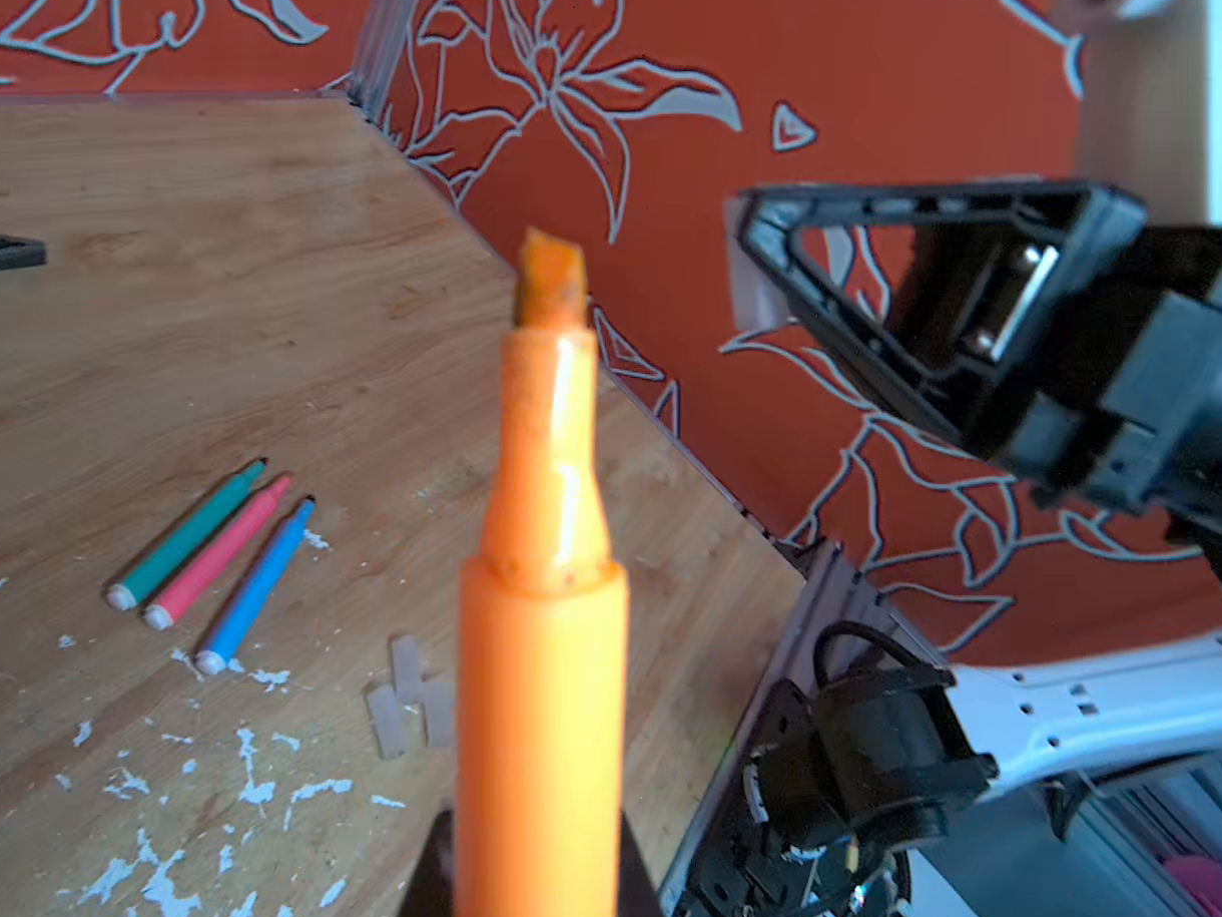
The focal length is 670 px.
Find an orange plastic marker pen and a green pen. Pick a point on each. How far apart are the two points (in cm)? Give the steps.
Orange plastic marker pen: pixel (541, 584), depth ≈ 5.6 cm
Green pen: pixel (133, 588), depth ≈ 35.3 cm
Gap across the image ≈ 20.9 cm
Depth gap = 35.3 - 5.6 = 29.7 cm
Straight-line distance = √(gap across the image² + depth gap²) = √(20.9² + 29.7²) = 36.3 cm
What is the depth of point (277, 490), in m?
0.43
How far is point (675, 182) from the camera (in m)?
0.68
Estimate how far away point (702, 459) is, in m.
0.77
